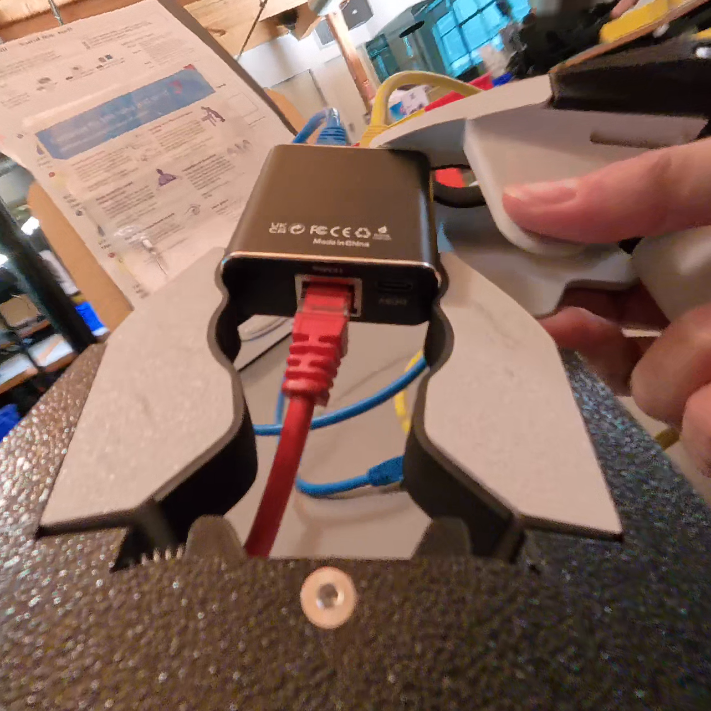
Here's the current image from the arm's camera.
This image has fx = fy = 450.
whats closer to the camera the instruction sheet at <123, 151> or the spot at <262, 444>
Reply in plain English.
Comparing the instruction sheet at <123, 151> and the spot at <262, 444>, the smaller distance from the camera belongs to the spot at <262, 444>.
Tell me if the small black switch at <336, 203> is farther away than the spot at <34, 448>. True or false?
true
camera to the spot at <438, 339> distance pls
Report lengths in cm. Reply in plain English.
The spot at <438, 339> lies at roughly 10.1 centimetres from the camera.
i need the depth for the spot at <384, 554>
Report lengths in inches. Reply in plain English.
The spot at <384, 554> has a depth from the camera of 8.7 inches.
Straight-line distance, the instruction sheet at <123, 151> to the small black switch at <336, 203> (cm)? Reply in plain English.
The 3D distance between the instruction sheet at <123, 151> and the small black switch at <336, 203> comes to 49.1 centimetres.
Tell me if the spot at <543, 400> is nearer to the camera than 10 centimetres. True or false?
true
